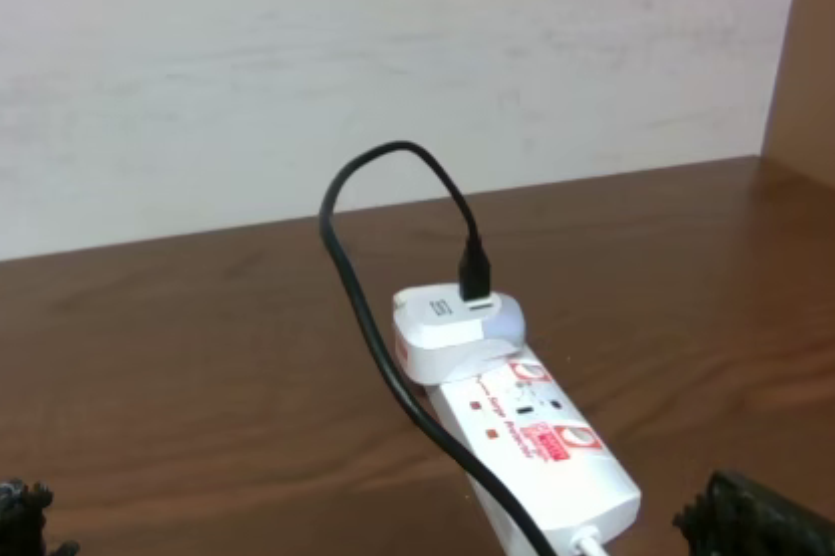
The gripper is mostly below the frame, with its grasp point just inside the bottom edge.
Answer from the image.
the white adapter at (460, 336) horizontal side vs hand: right
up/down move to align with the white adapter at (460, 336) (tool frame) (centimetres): 8 down
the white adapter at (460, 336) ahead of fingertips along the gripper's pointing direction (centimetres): 23
